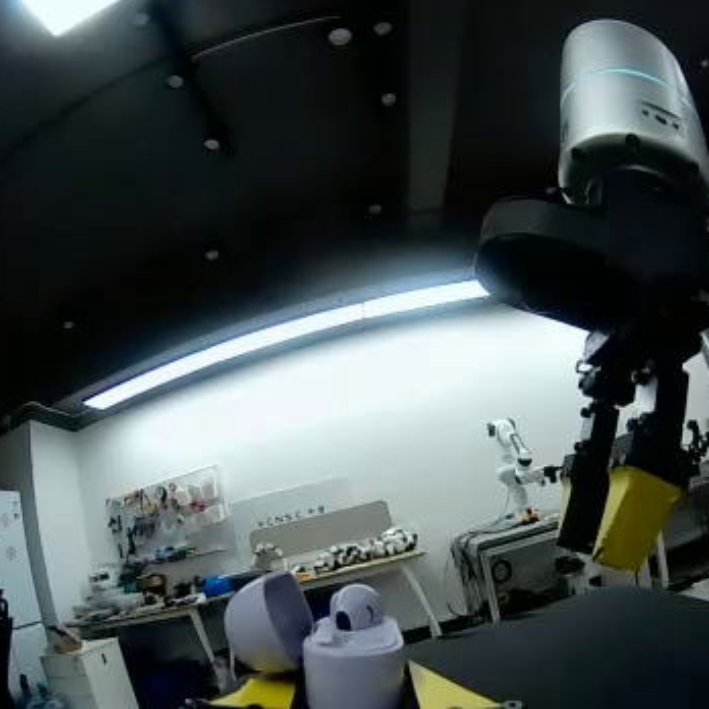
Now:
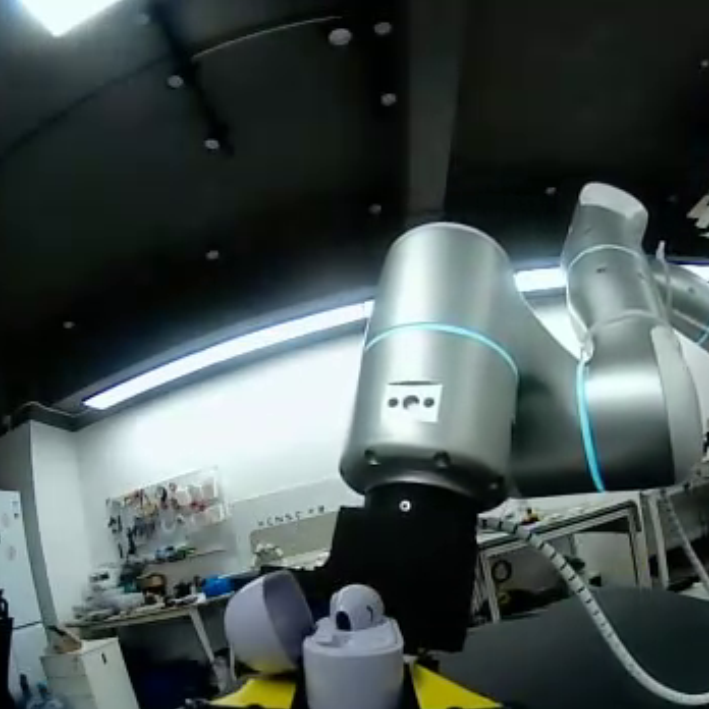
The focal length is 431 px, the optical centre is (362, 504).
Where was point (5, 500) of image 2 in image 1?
[4, 500]
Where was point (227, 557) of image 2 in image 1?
[227, 557]
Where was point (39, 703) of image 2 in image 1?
[40, 703]
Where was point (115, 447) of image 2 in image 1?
[115, 447]
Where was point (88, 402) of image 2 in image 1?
[88, 402]
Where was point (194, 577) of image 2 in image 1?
[194, 577]
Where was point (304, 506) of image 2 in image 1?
[304, 506]
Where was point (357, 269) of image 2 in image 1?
[359, 269]
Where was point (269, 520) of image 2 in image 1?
[269, 520]
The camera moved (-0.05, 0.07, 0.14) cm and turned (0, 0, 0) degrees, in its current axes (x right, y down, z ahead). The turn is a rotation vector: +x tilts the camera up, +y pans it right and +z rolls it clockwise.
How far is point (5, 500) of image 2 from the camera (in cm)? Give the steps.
Same point in image 1: (4, 500)
Lens distortion: too large to triangulate
Depth ≈ 253.7 cm
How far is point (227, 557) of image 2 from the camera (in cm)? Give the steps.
Same point in image 1: (227, 557)
Lens distortion: small
Corrected for the turn = (227, 557) rotated by (0, 0, 0) degrees = (227, 557)
Disparity in x = 227 − 227 = 0 px, too small to triangulate
Depth ≈ 322.3 cm
